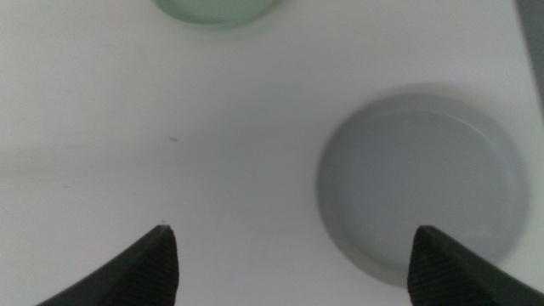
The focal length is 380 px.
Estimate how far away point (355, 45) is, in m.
0.416
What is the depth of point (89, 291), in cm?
7.9
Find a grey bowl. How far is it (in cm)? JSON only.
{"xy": [425, 187], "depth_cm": 36.2}
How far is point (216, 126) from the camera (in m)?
0.409
